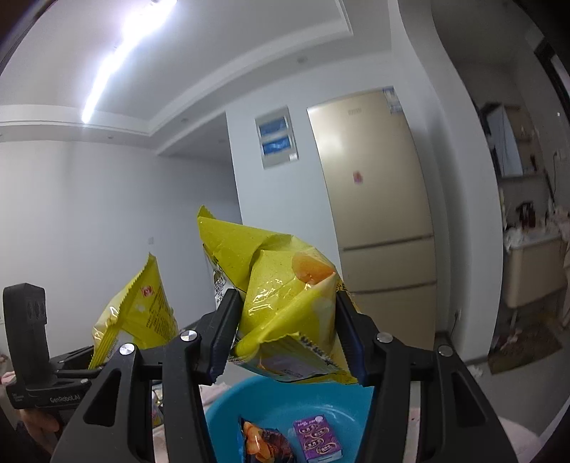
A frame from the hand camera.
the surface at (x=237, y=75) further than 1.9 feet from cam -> Yes
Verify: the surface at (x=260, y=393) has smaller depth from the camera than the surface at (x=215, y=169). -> Yes
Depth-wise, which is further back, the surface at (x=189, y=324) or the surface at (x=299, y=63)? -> The surface at (x=189, y=324)
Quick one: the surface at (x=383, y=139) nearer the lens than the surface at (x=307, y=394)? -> No
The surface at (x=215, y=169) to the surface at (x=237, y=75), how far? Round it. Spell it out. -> Seven feet
